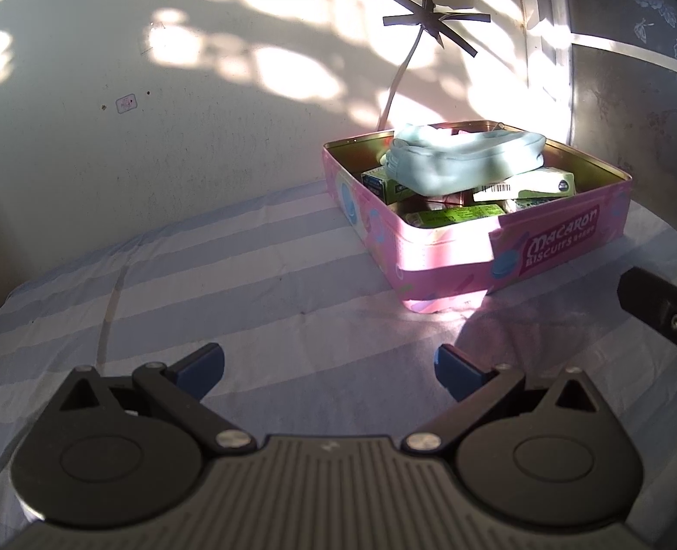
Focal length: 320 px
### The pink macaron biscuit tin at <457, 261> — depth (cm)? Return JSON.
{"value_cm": 21.4}

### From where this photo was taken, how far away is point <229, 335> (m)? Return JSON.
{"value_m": 0.253}

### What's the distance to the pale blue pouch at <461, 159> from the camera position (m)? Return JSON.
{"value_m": 0.257}

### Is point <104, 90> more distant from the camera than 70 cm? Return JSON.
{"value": false}

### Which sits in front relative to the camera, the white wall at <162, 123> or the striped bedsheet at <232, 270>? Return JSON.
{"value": "striped bedsheet"}

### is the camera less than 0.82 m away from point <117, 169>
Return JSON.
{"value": true}

